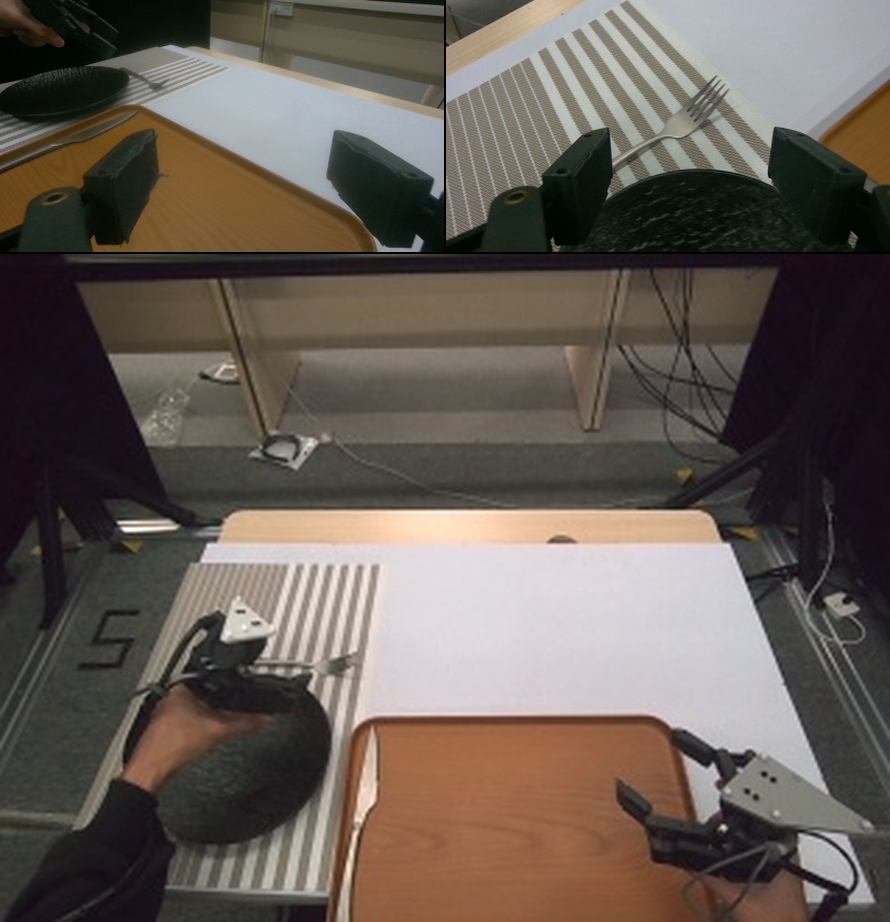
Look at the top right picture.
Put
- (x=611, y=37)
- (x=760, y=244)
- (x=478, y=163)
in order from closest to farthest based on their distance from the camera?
(x=760, y=244) → (x=478, y=163) → (x=611, y=37)

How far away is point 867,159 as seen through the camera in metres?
0.17

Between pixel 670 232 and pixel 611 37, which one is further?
pixel 611 37

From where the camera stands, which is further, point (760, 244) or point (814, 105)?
point (814, 105)

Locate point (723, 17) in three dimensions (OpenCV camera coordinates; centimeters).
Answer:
(6.2, -12.0, 26.3)

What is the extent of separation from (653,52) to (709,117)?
0.326ft

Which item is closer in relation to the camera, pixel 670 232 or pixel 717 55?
pixel 670 232

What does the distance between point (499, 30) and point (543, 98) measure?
16.4 cm

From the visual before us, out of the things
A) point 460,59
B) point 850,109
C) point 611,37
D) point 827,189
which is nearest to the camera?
point 827,189

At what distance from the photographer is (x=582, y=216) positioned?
7.2 cm

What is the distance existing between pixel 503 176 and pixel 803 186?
0.787 ft

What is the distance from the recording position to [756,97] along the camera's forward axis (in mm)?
214

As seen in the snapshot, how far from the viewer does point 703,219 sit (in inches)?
6.57

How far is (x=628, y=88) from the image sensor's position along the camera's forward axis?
239 mm

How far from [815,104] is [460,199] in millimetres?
324

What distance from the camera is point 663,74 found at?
0.792 ft

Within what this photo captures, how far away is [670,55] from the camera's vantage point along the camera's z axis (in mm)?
250

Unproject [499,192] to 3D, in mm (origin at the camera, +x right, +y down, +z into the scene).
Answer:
(-148, 58, 211)

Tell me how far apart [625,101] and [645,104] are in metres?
0.02

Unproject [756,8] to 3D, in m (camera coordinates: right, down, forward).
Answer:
(0.099, -0.131, 0.263)

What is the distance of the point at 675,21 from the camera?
10.71 inches

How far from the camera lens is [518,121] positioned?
242mm

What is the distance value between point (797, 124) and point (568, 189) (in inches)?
7.43
